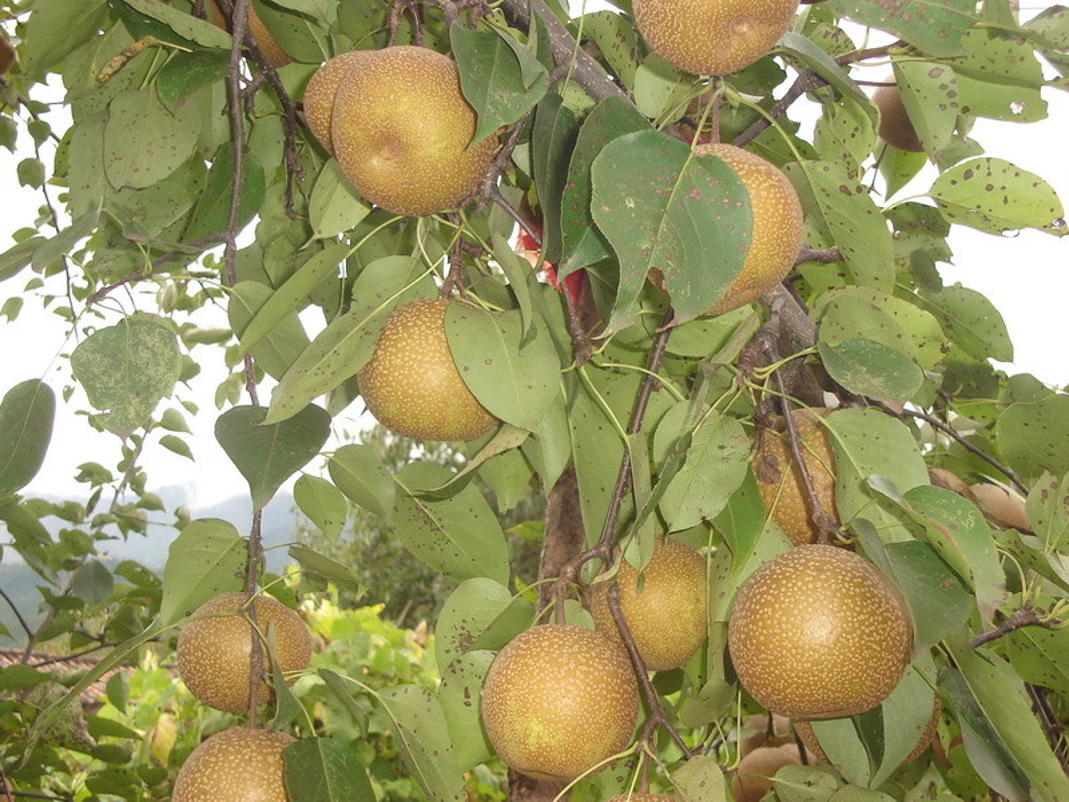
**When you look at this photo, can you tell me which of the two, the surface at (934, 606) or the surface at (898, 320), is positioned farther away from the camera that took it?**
The surface at (898, 320).

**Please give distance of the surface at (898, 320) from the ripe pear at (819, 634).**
219mm.

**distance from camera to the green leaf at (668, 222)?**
655mm.

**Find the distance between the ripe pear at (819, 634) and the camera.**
699mm.

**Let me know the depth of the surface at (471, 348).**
750mm.

